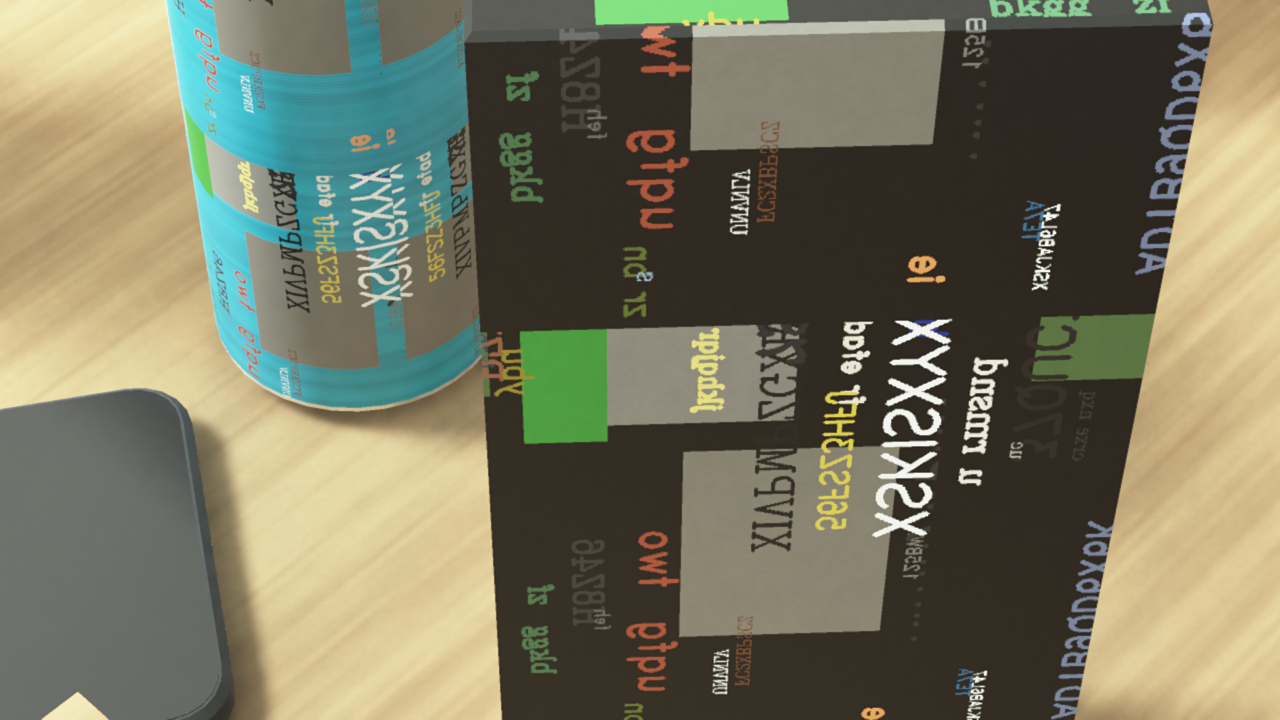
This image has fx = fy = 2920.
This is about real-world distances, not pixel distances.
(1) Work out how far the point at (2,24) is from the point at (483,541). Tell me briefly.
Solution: I get 17cm.
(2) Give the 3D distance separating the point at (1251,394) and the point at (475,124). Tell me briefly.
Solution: About 27cm, straight-line.
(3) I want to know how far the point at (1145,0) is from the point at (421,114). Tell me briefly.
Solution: roughly 20cm
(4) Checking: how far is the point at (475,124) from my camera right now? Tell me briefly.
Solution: 29cm.
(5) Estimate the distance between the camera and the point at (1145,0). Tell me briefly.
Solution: It's about 29cm away.
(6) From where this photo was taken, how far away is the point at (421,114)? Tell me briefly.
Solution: The point at (421,114) sits about 47cm away.
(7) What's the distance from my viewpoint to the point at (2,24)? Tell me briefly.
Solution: I'd estimate 59cm.
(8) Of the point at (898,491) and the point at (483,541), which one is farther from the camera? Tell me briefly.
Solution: The point at (483,541) is farther.
